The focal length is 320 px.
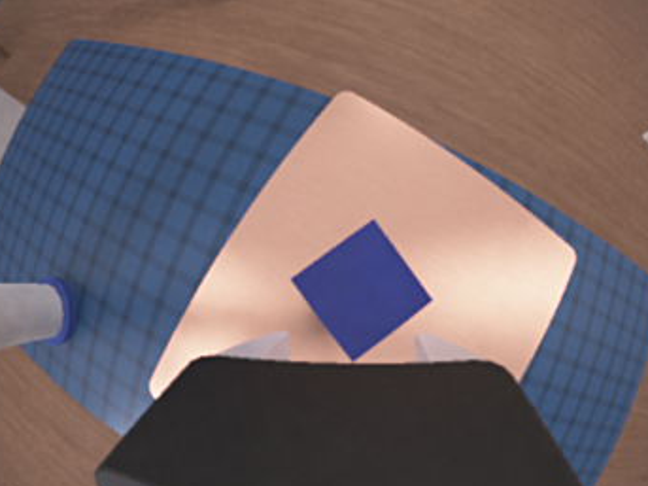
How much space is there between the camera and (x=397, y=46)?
107.3 centimetres

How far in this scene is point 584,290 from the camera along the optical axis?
1.048ft

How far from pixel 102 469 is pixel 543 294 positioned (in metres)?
0.420

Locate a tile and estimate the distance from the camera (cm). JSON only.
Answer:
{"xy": [361, 290], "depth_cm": 32.2}

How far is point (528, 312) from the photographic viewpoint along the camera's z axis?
0.317 metres

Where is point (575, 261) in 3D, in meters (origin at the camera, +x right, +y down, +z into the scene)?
(0.327, 0.022, 0.325)

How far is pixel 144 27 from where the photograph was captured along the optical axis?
1.131 meters

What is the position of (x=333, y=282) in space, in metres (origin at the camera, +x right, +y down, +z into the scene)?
(0.009, 0.040, 0.324)

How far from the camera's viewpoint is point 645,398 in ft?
2.732

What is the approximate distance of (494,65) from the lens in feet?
3.486

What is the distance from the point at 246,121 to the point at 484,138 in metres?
0.966

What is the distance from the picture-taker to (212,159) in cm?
35.1

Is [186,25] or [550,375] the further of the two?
[186,25]

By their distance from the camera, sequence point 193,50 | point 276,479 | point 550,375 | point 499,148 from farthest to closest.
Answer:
point 193,50 > point 499,148 > point 550,375 > point 276,479

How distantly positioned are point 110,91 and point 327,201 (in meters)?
0.381

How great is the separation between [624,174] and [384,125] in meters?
1.480

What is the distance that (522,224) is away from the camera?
0.333 metres

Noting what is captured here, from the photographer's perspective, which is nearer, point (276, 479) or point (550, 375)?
point (276, 479)
